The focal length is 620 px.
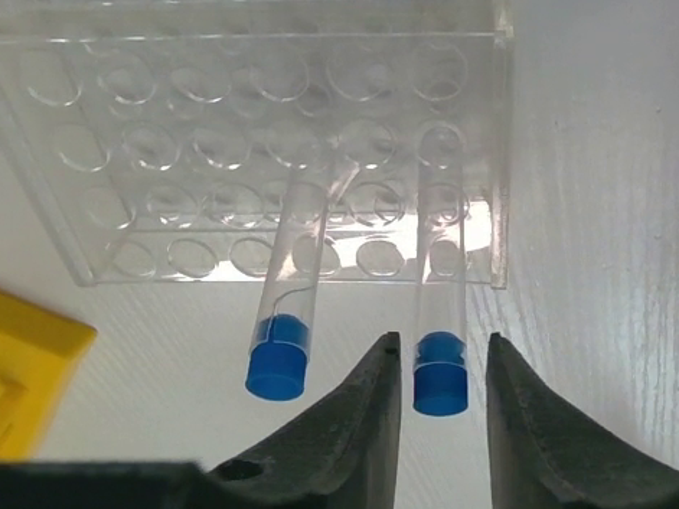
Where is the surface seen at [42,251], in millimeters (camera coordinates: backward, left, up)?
(-252, 108, 1)

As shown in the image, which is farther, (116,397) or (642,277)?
(116,397)

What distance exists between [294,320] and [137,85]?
0.312ft

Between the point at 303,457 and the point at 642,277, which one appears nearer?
the point at 303,457

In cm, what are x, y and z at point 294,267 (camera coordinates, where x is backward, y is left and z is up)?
(-17.2, 1.1, -0.4)

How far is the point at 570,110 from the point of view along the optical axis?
17.8 cm

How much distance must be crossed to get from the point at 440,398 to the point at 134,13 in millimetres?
134

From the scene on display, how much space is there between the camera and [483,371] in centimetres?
25.7

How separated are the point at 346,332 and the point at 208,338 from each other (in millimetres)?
58

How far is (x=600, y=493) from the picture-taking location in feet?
0.189

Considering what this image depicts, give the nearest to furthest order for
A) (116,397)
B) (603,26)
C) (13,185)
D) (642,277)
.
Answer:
1. (603,26)
2. (642,277)
3. (13,185)
4. (116,397)

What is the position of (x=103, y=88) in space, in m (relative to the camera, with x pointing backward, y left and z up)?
(-0.201, 0.068, 0.049)

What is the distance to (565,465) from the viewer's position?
71mm

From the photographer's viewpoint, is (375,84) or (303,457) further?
(375,84)

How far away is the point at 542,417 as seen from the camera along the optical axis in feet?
0.291

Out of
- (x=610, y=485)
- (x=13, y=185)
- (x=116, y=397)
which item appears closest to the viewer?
(x=610, y=485)

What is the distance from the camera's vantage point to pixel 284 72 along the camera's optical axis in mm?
187

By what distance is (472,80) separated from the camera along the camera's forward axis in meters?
0.177

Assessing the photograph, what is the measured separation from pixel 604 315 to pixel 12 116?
0.213 meters

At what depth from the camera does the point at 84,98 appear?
0.673 ft

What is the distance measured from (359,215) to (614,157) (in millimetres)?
84

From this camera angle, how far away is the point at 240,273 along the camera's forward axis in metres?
0.243

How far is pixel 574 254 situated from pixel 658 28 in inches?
3.19
